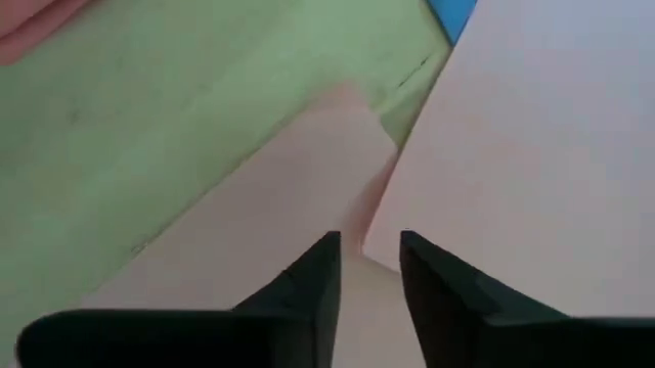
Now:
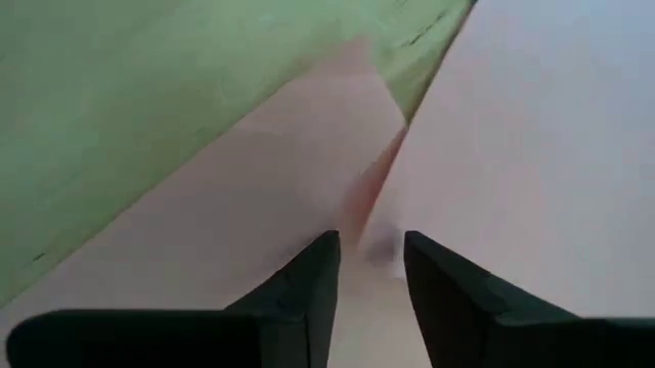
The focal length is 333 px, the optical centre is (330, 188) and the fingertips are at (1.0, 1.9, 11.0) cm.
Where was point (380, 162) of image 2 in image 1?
[376, 179]
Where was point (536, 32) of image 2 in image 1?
[514, 66]
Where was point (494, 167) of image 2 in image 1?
[485, 182]
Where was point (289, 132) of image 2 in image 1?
[299, 157]
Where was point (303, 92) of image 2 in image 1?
[309, 126]
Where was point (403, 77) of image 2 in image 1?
[393, 113]
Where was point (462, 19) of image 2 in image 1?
[443, 62]
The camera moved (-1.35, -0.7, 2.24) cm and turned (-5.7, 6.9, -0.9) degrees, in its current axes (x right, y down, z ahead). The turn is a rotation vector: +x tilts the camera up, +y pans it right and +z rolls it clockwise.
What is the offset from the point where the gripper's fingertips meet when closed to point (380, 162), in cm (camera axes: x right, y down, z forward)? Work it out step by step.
Match in image 1: (376, 179)
Lens distortion: small
With the camera's turn undone = (376, 179) rotated by (5.7, -6.9, 0.9) degrees = (336, 146)
Disparity in x = 336 - 380 = -44 px
Pixels from centre = 336 - 330 = 6 px
Depth = (focal length * move right - pixels from centre * move ahead) / disparity = (333 * (-1.35) - 6 * 2.24) / (-44) = (-449.55 - 13.44) / (-44) = -462.99 / (-44) = 10.5 cm
Right of the camera = (x - centre x) * depth / focal length = (380 - 330) * 10.5 / 333 = 1.6 cm
Down from the camera = (y - centre y) * depth / focal length = (162 - 188) * 10.5 / 333 = -0.8 cm
Offset = (right, down, depth) - fingertips = (1.6, -0.8, 10.5) - (1.0, 1.9, 11.0) = (0.6, -2.7, -0.5) cm
Would closing now pinch that exact spot? no
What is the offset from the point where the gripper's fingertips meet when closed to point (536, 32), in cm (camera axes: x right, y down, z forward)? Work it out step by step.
Match in image 1: (514, 66)
Lens distortion: small
With the camera's turn undone = (514, 66) rotated by (5.7, -6.9, 0.9) degrees = (473, 38)
Disparity in x = 473 - 536 = -63 px
Pixels from centre = 473 - 330 = 143 px
Depth = (focal length * move right - pixels from centre * move ahead) / disparity = (333 * (-1.35) - 143 * 2.24) / (-63) = (-449.55 - 320.32) / (-63) = -769.87 / (-63) = 12.2 cm
Right of the camera ~ 7.7 cm
Down from the camera ~ -5.8 cm
Offset = (right, down, depth) - fingertips = (7.7, -5.8, 12.2) - (1.0, 1.9, 11.0) = (6.7, -7.7, 1.2) cm
Would closing now pinch that exact spot? no
